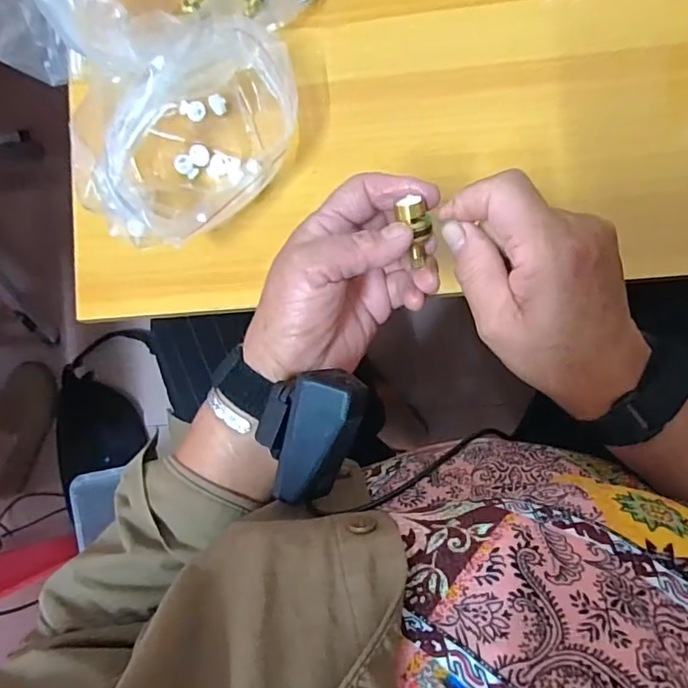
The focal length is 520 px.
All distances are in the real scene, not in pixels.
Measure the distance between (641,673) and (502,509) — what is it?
0.259 ft

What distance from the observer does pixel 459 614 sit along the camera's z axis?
0.177m

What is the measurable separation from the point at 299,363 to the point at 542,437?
31.2cm

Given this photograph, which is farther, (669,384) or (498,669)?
(669,384)

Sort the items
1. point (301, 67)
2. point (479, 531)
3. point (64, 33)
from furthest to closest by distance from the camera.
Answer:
1. point (301, 67)
2. point (64, 33)
3. point (479, 531)

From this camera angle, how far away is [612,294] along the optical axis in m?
0.245

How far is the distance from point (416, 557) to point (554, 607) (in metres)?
0.054

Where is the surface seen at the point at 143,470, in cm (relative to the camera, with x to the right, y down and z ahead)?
(-11.5, 7.5, 30.5)

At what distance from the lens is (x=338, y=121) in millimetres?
427

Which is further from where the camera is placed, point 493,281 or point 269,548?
point 493,281

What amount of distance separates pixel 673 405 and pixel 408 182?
179mm

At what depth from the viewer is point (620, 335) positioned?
245mm

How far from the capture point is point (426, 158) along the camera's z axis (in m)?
0.413

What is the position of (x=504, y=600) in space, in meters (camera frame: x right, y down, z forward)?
(0.058, 0.093, 0.178)

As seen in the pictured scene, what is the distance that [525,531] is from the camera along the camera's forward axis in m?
0.200

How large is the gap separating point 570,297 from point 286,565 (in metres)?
0.168

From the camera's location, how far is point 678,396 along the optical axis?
0.834ft

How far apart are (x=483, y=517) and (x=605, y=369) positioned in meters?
0.095

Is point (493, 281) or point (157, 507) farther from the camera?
point (157, 507)

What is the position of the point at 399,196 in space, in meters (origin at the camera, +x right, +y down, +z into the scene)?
(0.031, -0.078, 0.290)

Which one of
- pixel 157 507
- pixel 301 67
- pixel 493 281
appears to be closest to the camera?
pixel 493 281

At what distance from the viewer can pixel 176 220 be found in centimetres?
41.8

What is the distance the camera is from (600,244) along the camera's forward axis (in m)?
0.234
